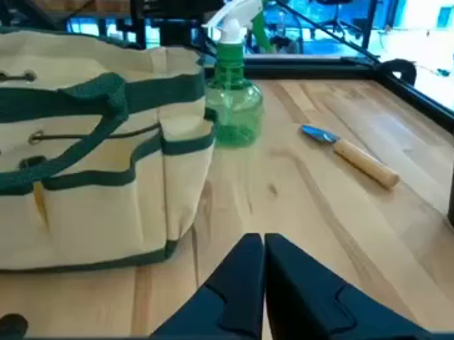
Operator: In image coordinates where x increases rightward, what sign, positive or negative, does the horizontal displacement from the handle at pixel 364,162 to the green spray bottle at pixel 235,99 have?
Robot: negative
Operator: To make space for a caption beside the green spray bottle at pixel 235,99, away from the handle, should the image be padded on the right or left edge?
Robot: left
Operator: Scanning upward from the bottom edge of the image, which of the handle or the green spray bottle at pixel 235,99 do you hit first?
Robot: the handle
